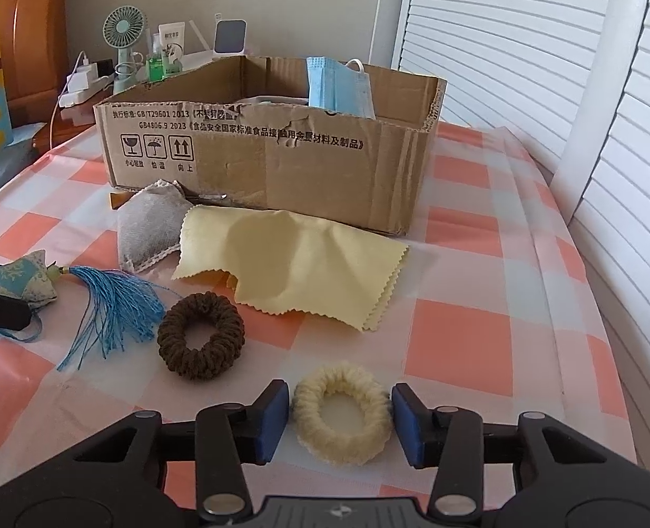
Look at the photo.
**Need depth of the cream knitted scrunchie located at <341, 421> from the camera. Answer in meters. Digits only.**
0.132

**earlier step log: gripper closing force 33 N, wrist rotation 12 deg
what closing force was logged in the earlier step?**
The logged closing force was 33 N.

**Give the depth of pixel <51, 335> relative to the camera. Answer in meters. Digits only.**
0.177

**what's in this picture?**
A black gripper with blue-tipped jaws is around a cream scrunchie on a checked cloth, with a brown scrunchie, a yellow cloth, a grey pouch, a blue tassel and a cardboard box holding a face mask behind it.

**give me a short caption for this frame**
A gripper reaching over a checked tablecloth scattered with small soft items.

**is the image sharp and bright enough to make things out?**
Yes, it's evenly lit and clear enough to make out the main items, though fine detail is a bit soft.

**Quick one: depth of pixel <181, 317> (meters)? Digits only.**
0.179

